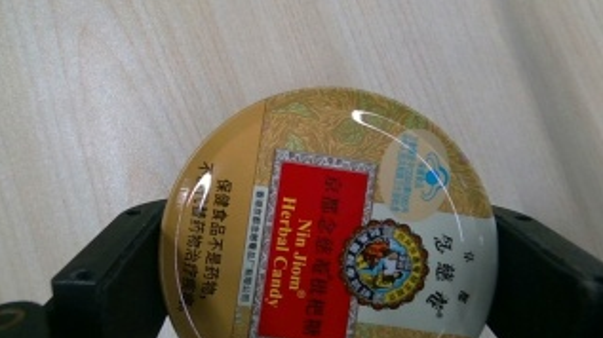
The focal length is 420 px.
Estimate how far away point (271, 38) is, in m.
0.122
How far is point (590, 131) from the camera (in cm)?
11.9
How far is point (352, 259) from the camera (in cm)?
7.2
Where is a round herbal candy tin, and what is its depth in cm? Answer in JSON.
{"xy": [328, 251], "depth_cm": 7.2}
